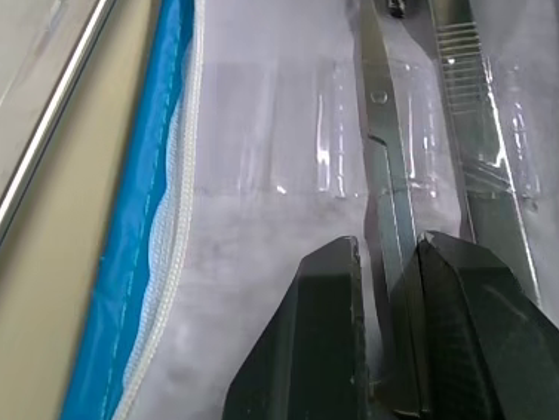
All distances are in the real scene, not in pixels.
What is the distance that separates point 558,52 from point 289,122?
0.188 ft

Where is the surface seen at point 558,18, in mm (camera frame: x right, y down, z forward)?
(60, -41, 120)

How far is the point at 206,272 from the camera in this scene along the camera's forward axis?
10.2 centimetres

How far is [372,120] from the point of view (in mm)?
113

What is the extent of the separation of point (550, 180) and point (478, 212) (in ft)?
0.050

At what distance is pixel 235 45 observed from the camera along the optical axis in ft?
0.408

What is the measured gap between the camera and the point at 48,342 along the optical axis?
4.19 inches

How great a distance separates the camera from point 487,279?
2.96 inches

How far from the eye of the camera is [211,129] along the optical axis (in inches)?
4.52

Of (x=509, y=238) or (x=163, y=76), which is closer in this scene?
(x=509, y=238)

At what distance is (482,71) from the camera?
11.5cm

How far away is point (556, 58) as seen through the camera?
0.376ft

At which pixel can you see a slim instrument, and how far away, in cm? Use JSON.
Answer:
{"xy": [381, 158], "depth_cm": 10.8}

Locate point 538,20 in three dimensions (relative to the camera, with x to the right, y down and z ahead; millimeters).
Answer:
(56, -41, 120)

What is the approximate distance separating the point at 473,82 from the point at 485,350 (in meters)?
0.066

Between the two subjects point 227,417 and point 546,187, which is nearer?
point 227,417

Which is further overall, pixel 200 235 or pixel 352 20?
pixel 352 20

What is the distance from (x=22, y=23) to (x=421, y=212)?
0.109 meters
